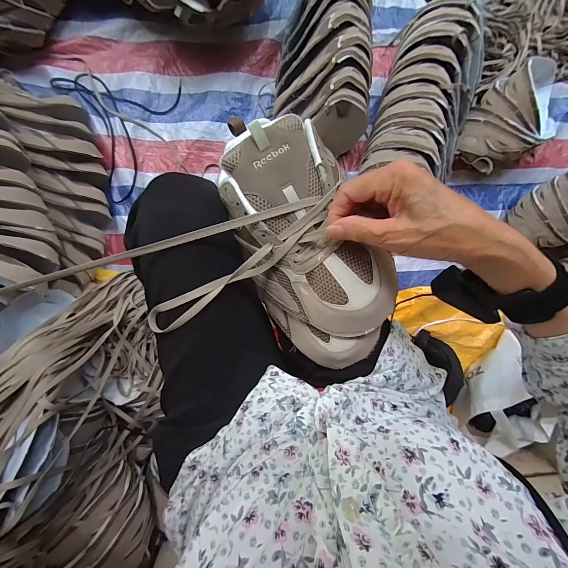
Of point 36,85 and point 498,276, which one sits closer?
point 498,276

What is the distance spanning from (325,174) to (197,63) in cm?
69.4

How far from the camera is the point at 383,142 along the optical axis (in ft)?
2.058

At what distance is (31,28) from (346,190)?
94.4 centimetres

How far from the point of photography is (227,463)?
28.1cm

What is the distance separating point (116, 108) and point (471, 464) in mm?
945

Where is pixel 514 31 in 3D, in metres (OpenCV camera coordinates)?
(0.607, -0.667, 0.732)

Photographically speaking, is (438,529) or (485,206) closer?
(438,529)

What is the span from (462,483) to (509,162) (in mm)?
829

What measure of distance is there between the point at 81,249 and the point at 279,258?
1.939ft

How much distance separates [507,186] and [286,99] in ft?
2.254

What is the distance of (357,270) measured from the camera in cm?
27.0

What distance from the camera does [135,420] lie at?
0.532 m

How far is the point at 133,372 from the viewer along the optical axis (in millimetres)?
547

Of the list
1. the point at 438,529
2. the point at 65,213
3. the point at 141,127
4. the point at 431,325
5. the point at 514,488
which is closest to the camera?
the point at 438,529

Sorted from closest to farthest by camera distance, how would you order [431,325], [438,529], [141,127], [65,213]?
[438,529] < [65,213] < [141,127] < [431,325]

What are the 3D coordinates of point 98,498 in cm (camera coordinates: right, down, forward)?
(-31.3, 36.3, 46.9)

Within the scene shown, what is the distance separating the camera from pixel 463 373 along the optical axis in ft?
2.609

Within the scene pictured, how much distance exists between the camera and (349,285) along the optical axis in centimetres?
26.6

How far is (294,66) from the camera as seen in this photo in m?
0.622

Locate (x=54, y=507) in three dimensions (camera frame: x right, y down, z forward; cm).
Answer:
(-35.4, 34.6, 42.9)

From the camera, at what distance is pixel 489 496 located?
19.2 cm

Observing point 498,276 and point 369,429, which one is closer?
point 498,276
